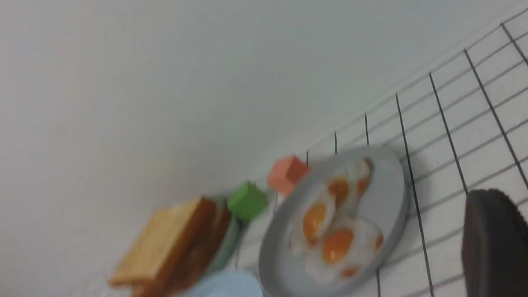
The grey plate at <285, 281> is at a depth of 51 centimetres.
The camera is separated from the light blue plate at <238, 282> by 55 centimetres.
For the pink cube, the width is 5 centimetres.
